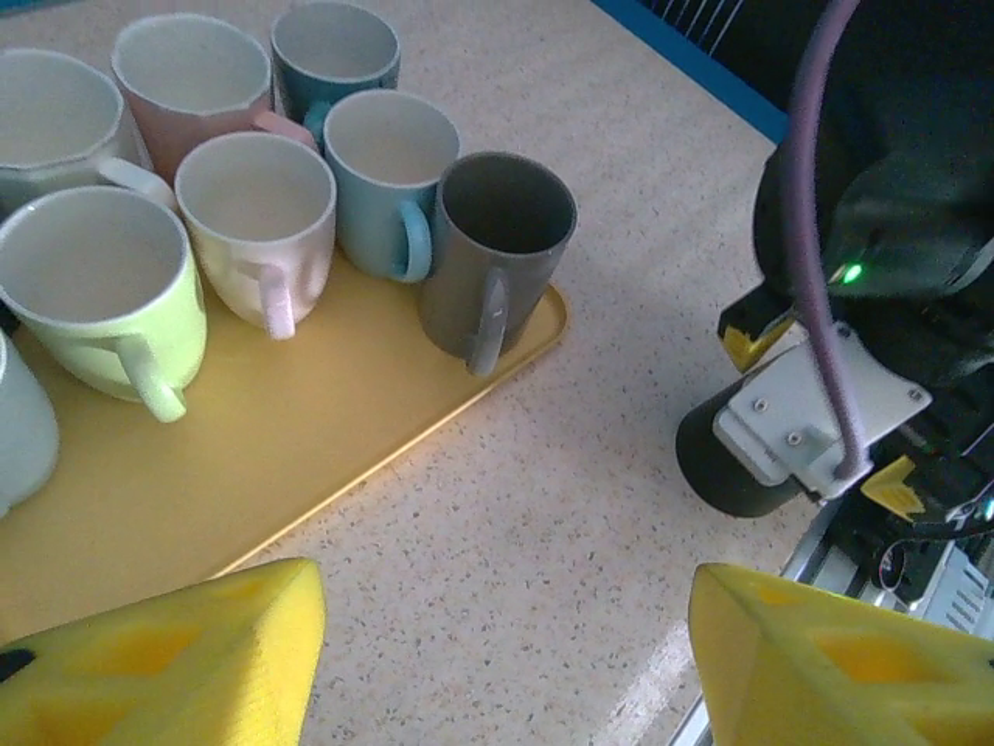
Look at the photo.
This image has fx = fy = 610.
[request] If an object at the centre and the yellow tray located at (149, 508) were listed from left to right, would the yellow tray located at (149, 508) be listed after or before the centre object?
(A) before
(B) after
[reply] (A)
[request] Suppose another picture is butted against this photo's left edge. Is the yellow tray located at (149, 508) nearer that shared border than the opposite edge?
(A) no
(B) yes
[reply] (B)
